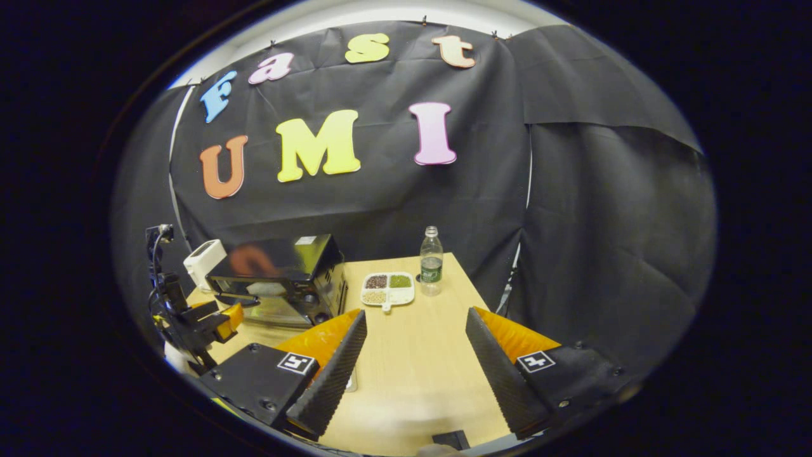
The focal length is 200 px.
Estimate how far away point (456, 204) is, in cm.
81.8
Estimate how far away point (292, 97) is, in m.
0.562
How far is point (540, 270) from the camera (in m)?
0.758
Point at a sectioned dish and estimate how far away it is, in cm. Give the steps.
Pixel: (388, 289)
Edge pixels: (361, 291), (414, 291)
Apparent size = 414 - 361 = 53 px
True size ≈ 15.8 cm
Distance = focal length · true size / apparent size = 200 · 15.8 / 53 = 59.6 cm
